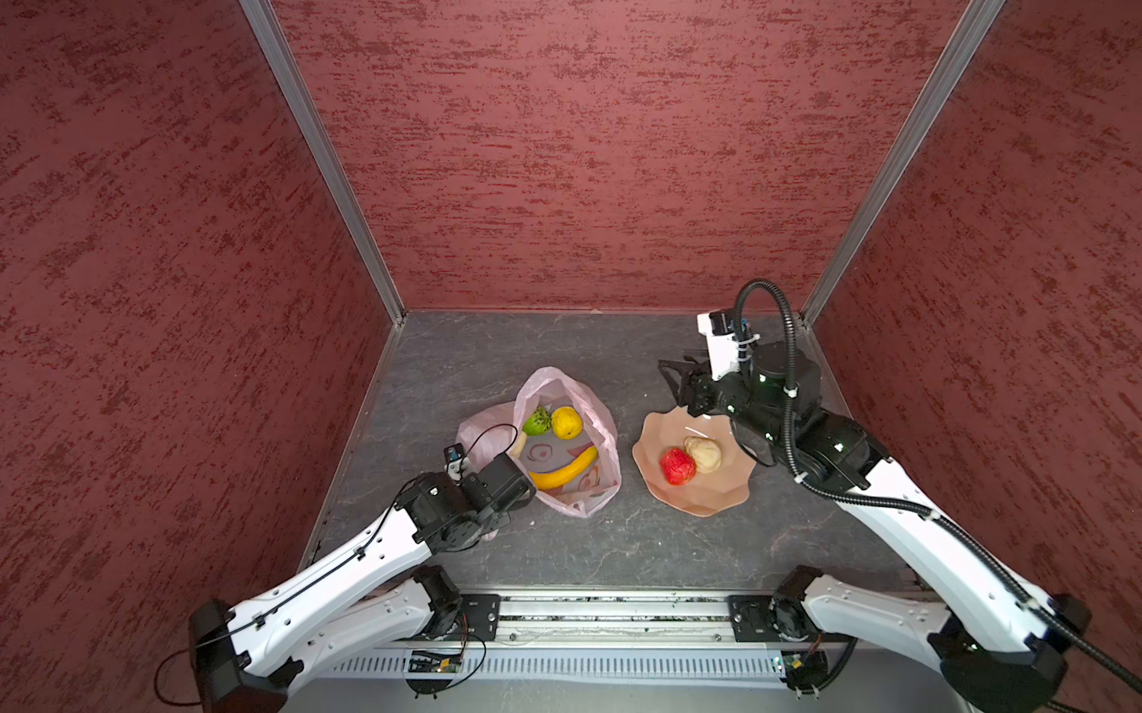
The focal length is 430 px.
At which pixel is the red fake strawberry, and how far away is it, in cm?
(677, 467), 86.9 cm
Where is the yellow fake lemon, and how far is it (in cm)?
(565, 420), 94.0 cm
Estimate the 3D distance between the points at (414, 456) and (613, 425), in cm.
44.6
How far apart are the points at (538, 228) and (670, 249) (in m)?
0.337
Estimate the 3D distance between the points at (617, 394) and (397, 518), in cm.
65.2
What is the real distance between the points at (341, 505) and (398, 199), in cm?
68.5
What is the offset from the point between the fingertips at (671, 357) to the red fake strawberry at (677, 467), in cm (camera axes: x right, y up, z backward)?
5.3, -22.3, -20.0
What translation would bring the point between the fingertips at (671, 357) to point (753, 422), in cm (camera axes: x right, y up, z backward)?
7.4, -7.9, 13.7
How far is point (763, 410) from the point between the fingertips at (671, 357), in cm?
18.0
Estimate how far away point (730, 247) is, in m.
1.101
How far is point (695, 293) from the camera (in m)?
1.213
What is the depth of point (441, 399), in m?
1.055
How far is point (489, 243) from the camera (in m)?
1.090
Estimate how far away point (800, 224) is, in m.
1.050
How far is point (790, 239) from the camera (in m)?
1.082
